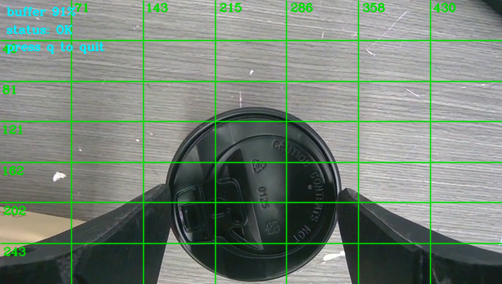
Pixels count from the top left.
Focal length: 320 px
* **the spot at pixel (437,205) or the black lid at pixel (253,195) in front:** black lid at pixel (253,195)
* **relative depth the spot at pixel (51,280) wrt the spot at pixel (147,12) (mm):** -184
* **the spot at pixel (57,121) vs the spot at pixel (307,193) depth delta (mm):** 106
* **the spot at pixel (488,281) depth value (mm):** 50
